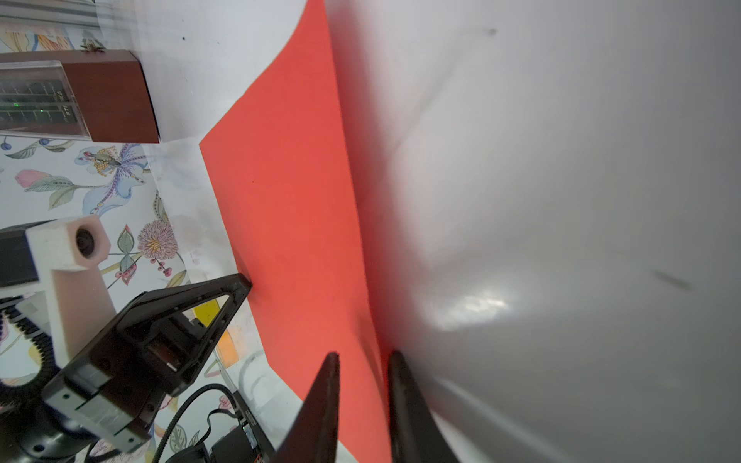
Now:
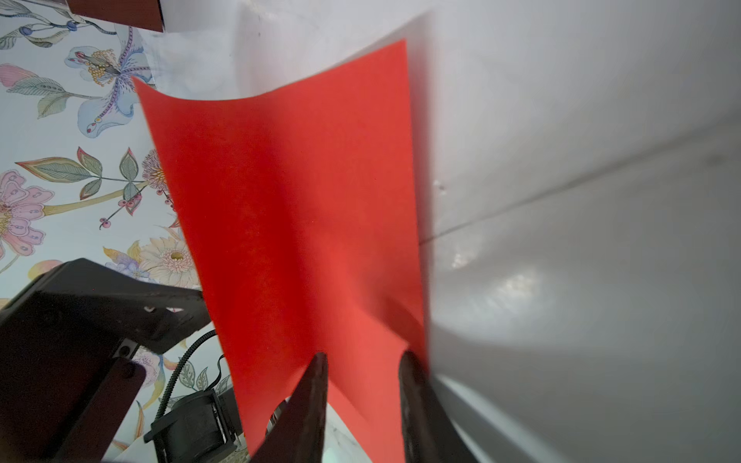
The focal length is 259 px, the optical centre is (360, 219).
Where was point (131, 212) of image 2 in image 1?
[126, 282]
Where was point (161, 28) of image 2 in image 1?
[158, 140]
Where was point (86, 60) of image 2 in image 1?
[92, 157]
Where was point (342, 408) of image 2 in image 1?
hidden
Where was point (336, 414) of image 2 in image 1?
hidden
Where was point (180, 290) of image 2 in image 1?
moved
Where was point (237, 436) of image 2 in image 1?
out of view
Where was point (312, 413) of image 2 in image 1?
on the gripper
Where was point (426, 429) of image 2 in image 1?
on the gripper
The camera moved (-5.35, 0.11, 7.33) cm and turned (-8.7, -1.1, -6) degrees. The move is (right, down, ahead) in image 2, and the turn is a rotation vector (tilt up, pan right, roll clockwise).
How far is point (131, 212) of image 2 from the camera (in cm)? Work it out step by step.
Same point in image 1: (126, 282)
Lens distortion: small
Corrected for the turn = (126, 282) rotated by (8.7, 1.1, 6) degrees = (136, 217)
Disparity in x = 136 - 131 = 5 px, too small to triangulate
Depth ≈ 52.8 cm
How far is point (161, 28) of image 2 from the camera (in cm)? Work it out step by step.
Same point in image 1: (158, 140)
Lens distortion: small, but non-square pixels can throw off triangulation
Depth ≈ 25.5 cm
